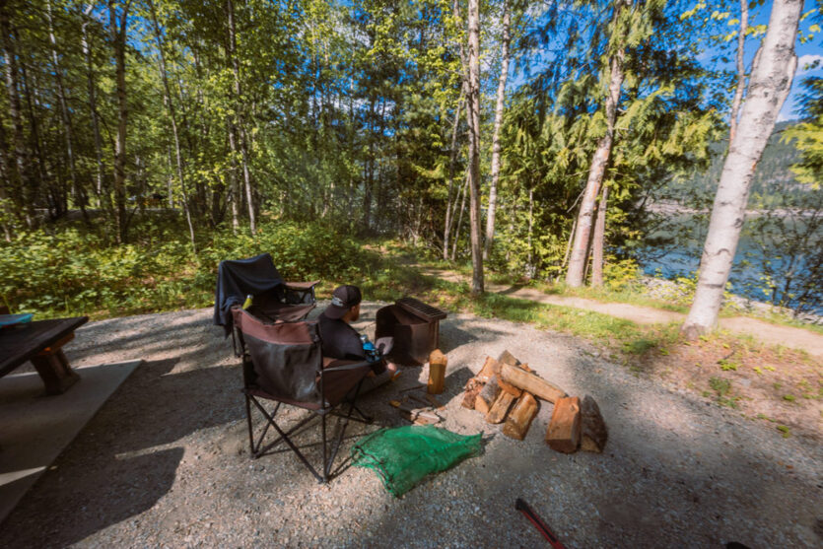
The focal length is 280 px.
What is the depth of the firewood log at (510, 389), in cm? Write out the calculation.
Edges: (497, 381), (521, 394)
Real span ≈ 31.6 cm
Span in the image = √((521 - 497)² + (394 - 381)²) = 27 px
Distance = focal length × real span / span in the image = 280 × 31.6 / 27 = 327.7 cm
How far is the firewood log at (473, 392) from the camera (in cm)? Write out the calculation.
Edges: (477, 377), (465, 408)
Real span ≈ 39.3 cm
Span in the image = √((477 - 465)² + (408 - 377)²) = 33 px
Distance = focal length × real span / span in the image = 280 × 39.3 / 33 = 333.5 cm
